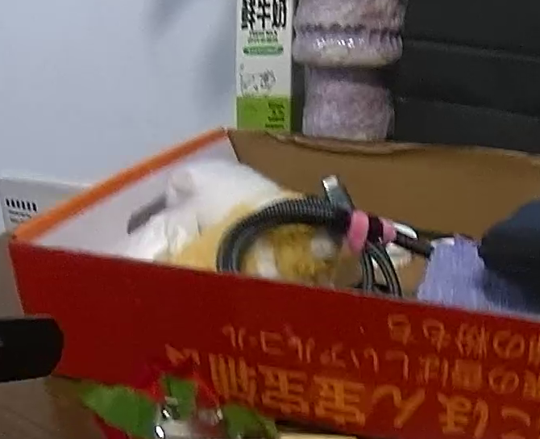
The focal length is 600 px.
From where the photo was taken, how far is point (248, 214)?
31.5 centimetres

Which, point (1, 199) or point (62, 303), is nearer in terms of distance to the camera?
point (62, 303)

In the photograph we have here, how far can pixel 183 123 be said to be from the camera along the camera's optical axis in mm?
972

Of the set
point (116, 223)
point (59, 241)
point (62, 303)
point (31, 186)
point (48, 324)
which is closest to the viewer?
point (48, 324)

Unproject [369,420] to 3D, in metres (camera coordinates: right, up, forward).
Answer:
(0.036, -0.075, 0.215)

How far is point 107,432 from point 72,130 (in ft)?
3.402

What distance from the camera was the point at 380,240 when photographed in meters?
0.295

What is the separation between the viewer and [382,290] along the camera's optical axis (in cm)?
28.5

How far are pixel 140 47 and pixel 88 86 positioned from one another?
0.523 ft

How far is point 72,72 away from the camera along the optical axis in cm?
108.9

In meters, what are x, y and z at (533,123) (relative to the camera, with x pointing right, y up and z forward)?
(0.260, 0.105, 0.562)

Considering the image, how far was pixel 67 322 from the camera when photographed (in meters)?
0.263

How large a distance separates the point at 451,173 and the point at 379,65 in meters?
0.295

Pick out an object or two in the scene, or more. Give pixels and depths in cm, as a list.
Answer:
- red box [401, 364]: 19.9 cm
- red-and-green clip [159, 427]: 19.2 cm

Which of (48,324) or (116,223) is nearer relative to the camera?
(48,324)

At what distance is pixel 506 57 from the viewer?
56.4 centimetres

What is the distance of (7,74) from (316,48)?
84.1cm

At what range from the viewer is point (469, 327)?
18.3 centimetres
